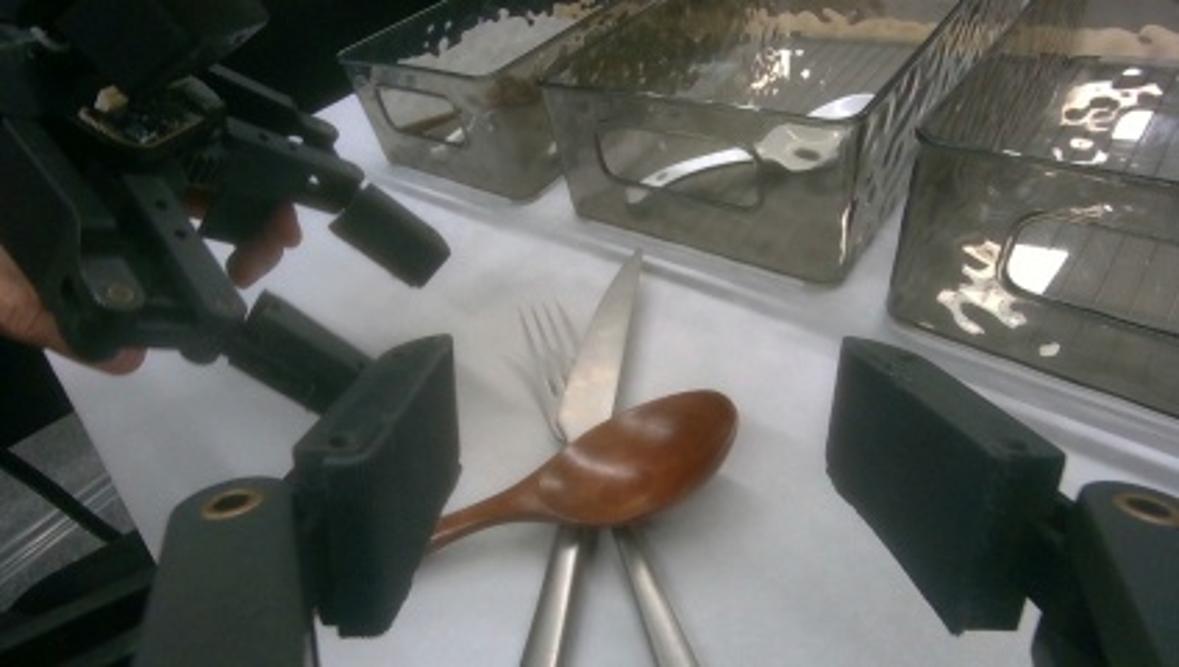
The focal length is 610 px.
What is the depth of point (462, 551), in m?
0.202
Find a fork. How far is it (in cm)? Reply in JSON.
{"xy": [551, 334], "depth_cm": 27.1}
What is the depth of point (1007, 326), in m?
0.200
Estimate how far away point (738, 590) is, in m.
0.176
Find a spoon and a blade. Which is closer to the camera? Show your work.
Spoon: pixel (652, 451), depth ~ 18.3 cm
Blade: pixel (590, 387), depth ~ 22.9 cm
Compare the depths: 18.3 < 22.9
Closer to the camera: spoon
